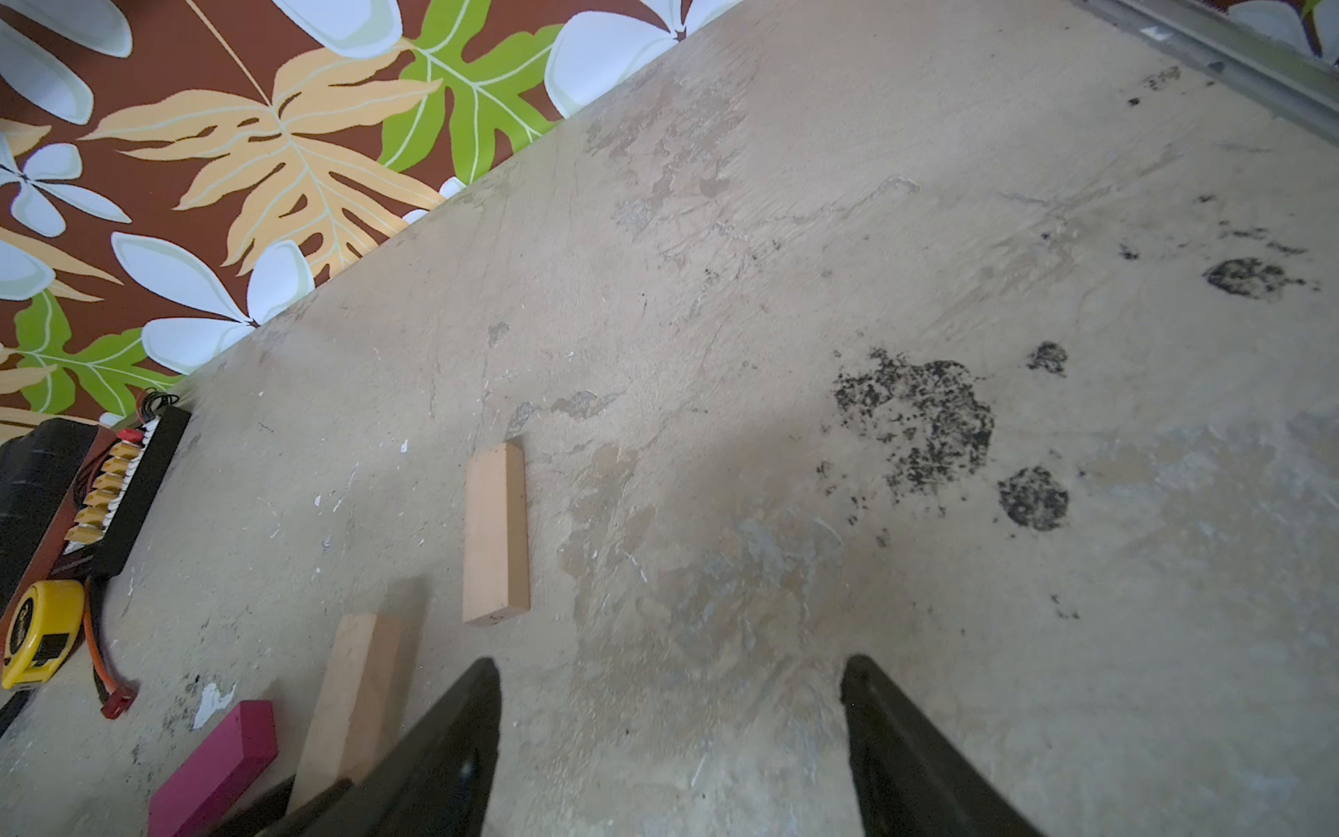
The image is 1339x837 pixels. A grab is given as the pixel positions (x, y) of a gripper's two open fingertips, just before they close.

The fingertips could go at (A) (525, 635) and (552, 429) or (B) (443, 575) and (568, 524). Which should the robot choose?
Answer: B

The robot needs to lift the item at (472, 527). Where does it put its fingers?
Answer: [[494, 640], [515, 440]]

